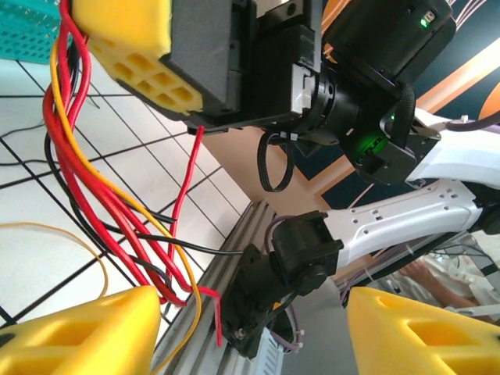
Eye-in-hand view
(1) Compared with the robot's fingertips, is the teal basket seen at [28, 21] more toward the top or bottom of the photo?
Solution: The teal basket seen at [28, 21] is nearer the top of the photo than the robot's fingertips.
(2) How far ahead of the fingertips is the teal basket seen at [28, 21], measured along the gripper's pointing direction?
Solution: In the gripper's forward direction, the gap from the tips to the teal basket seen at [28, 21] measures 29.4 centimeters.
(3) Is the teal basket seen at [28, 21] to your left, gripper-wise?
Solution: Yes
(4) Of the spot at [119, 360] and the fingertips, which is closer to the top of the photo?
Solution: The fingertips are closer to the top edge than the spot at [119, 360].
